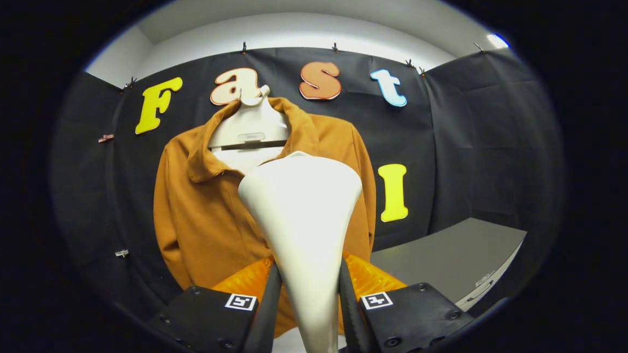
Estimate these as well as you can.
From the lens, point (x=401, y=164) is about 832 mm away.
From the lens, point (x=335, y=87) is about 749 mm away.
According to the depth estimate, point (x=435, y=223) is 892 mm from the camera.
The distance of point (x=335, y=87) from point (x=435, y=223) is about 1063 mm.
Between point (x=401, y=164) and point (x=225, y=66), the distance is 1053 mm.
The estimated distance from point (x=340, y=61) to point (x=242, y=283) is 1051 mm.
